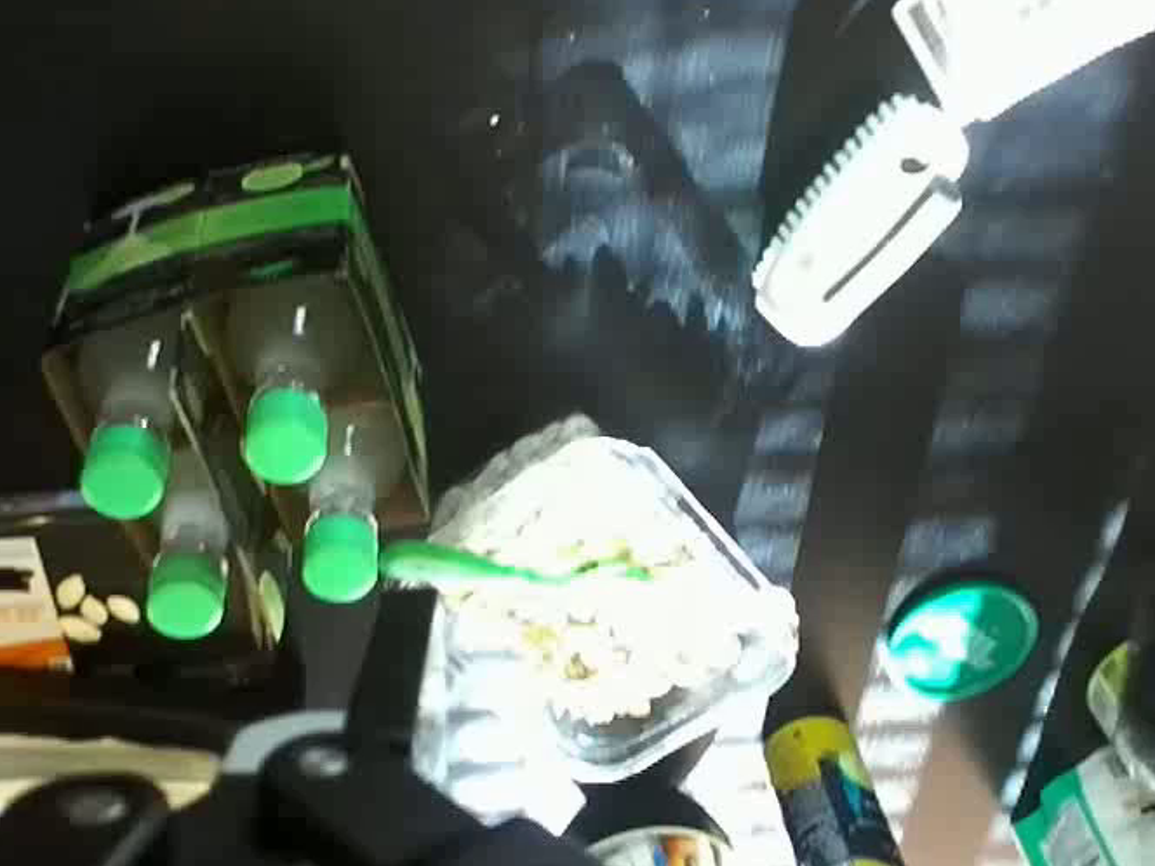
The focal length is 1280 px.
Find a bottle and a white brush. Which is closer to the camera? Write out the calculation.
Bottle: at (291, 319), depth ≈ 44.5 cm
White brush: at (879, 206), depth ≈ 51.4 cm
Depths: 44.5 < 51.4
Closer to the camera: bottle
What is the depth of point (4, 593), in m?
0.618
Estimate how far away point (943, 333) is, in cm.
61.2
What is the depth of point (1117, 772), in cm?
80.3
